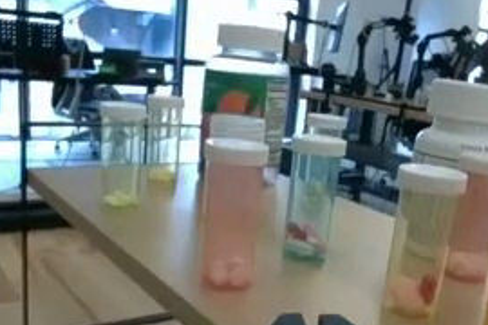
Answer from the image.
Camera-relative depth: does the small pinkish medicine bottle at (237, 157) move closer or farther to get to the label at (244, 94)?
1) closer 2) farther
2) farther
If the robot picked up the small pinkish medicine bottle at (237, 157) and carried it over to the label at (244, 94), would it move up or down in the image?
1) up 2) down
1) up
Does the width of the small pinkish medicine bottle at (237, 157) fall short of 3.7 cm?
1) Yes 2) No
1) Yes
